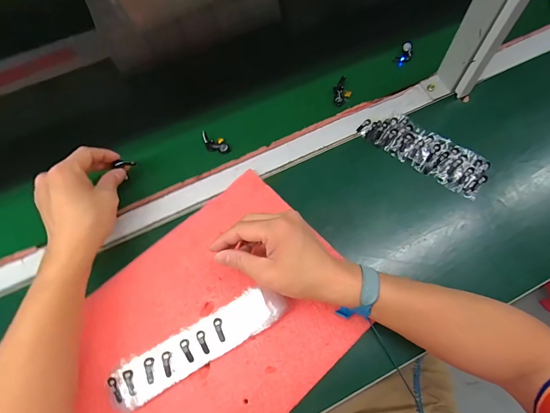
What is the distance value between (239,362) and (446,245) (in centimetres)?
30.0

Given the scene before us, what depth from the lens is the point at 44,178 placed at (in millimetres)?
365

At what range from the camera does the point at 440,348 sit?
0.306 meters

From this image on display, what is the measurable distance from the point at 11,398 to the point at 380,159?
1.588 ft

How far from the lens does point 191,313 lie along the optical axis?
381mm

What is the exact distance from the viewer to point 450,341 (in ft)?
0.966

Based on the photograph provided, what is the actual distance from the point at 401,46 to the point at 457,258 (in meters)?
0.377

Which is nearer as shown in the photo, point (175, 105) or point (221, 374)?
point (221, 374)

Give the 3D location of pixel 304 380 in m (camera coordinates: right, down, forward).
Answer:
(0.034, 0.196, 0.335)

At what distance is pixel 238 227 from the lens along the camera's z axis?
12.70 inches

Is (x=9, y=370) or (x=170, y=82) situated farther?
(x=170, y=82)

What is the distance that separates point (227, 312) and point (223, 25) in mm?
487

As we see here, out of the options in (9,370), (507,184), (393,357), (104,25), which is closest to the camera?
(9,370)

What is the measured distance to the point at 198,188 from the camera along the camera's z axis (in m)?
0.459

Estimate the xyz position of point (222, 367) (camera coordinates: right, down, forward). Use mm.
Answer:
(-59, 185, 350)

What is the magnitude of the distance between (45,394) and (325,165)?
0.403 metres

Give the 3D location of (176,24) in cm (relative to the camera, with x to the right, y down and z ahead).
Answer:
(-15.8, -29.5, 53.3)

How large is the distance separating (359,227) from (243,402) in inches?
10.12

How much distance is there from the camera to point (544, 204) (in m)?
0.395

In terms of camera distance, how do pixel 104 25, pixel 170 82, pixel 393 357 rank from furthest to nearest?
pixel 170 82, pixel 104 25, pixel 393 357

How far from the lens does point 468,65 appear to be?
1.432ft

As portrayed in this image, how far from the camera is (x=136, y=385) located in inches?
13.05

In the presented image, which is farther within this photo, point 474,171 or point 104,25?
point 104,25
